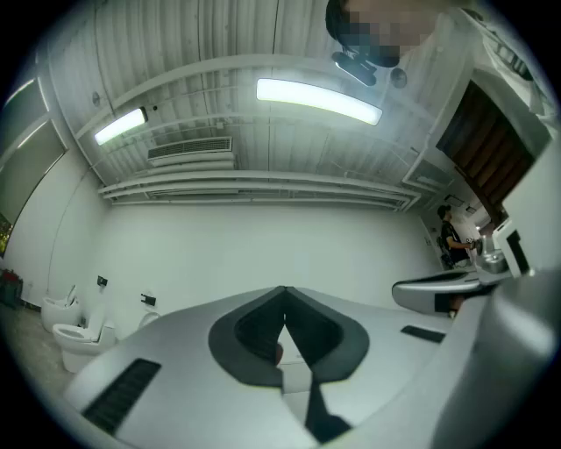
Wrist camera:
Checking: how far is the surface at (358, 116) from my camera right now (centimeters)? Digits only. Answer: 96.6
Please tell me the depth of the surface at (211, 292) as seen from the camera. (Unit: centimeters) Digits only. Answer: 117.0
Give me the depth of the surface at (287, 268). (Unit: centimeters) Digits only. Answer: 137.7
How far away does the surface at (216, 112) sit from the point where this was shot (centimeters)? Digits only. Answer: 114.0
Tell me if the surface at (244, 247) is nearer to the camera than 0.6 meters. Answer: No
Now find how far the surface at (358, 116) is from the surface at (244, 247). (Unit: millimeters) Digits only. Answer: 1844
